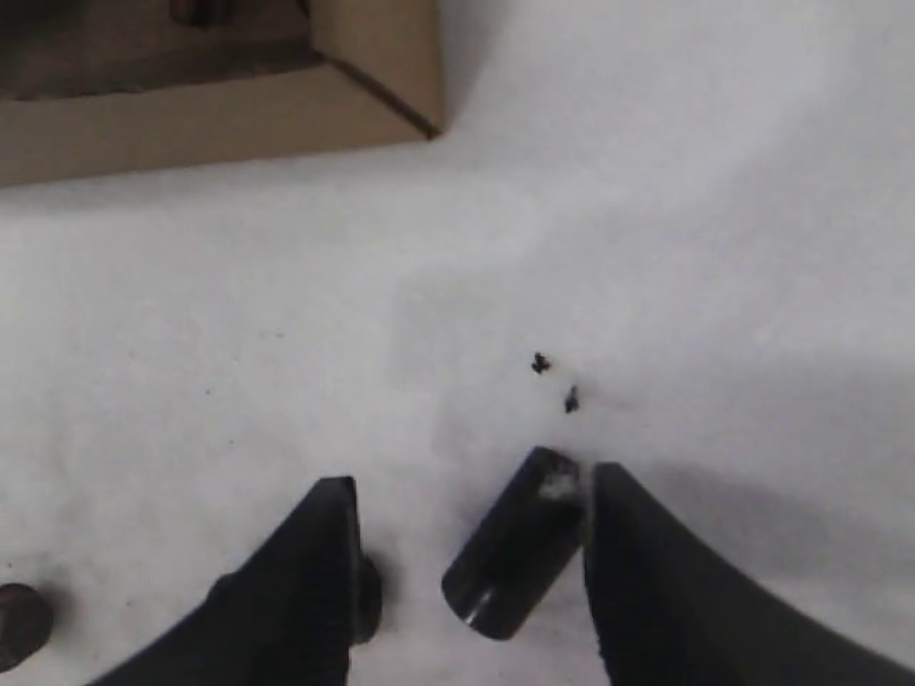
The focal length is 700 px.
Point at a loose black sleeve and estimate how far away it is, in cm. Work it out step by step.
Position in the image: (515, 543)
Endpoints: (467, 623), (579, 465)
Span in pixels = √((579 − 467)² + (623 − 465)²) = 194 px
True span ≈ 3.6 cm
Depth = focal length × true span ÷ span in pixels = 700 × 3.6 ÷ 194 = 13.0 cm
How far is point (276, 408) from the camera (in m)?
0.154
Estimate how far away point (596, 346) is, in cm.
13.7
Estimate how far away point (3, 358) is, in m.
0.172
